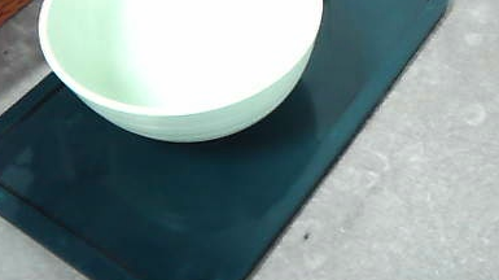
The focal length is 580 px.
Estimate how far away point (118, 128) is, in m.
0.32
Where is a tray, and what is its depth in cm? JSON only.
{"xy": [167, 223], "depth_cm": 28.8}
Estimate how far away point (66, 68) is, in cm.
27.0
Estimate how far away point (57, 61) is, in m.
0.27
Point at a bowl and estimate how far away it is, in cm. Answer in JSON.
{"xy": [179, 26], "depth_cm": 33.1}
